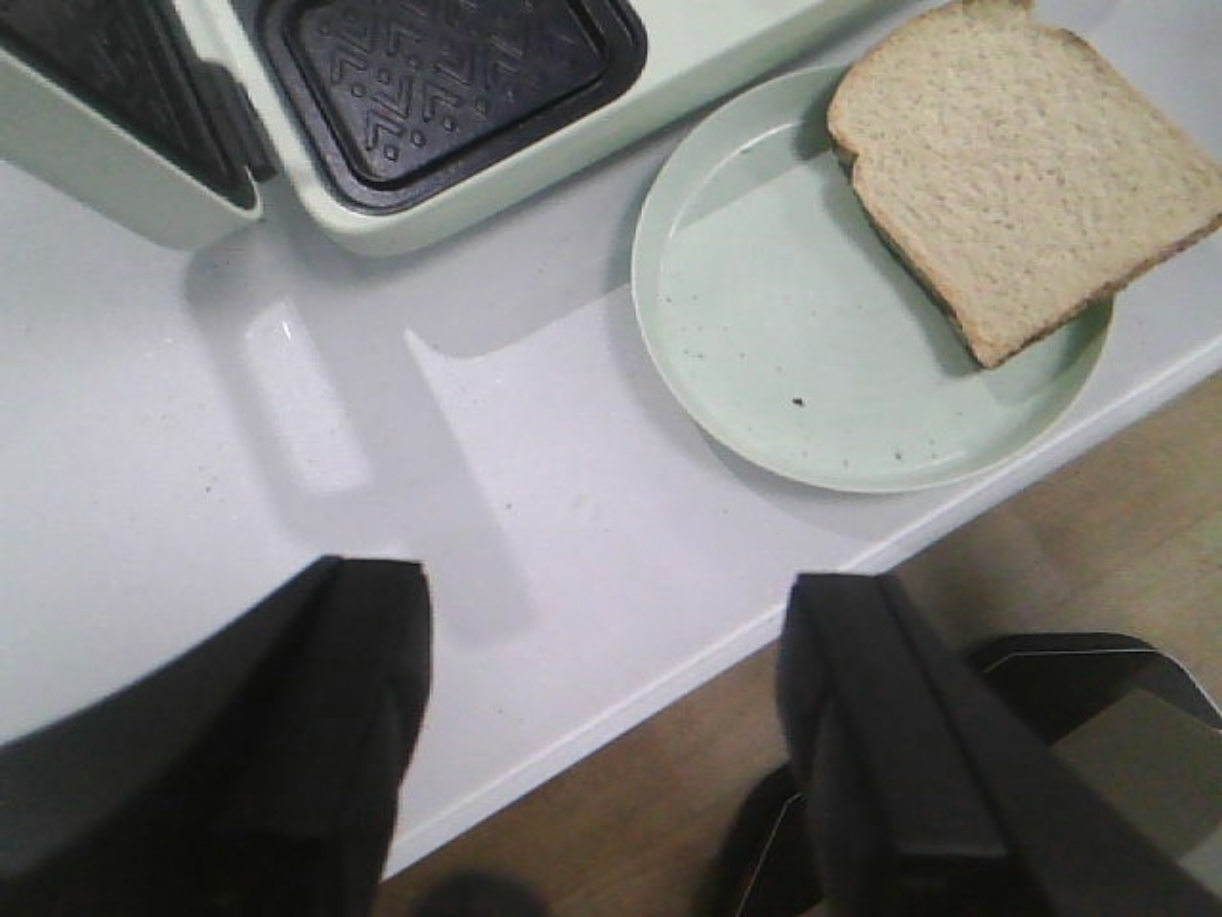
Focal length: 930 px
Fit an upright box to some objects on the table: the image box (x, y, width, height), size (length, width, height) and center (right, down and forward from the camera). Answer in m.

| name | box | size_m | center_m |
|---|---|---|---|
| light green plate | [632, 67, 479, 424] | [0.179, 0.140, 0.017] | [0.088, -0.062, 0.377] |

